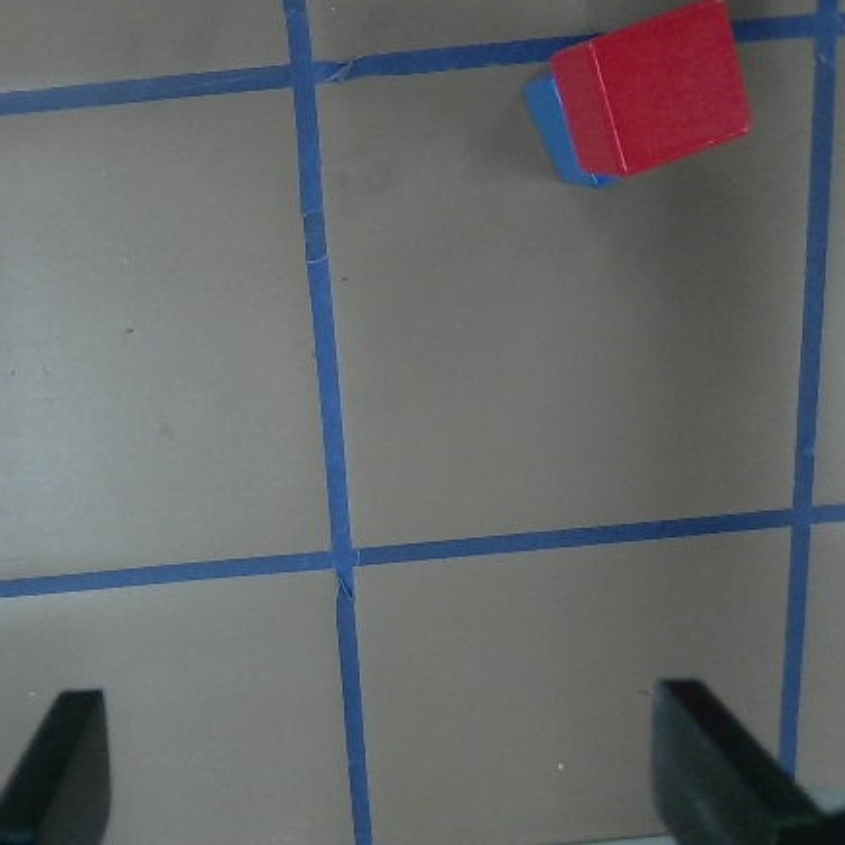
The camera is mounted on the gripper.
How wide is the red block at (654, 84) from the gripper's point of view? Tell me briefly. -> Measured across, the red block at (654, 84) comes to 63 mm.
What is the distance between the blue block at (552, 128) and the red block at (654, 84), measured point to point? Use a full sentence. -> The Euclidean distance from the blue block at (552, 128) to the red block at (654, 84) measures 71 mm.
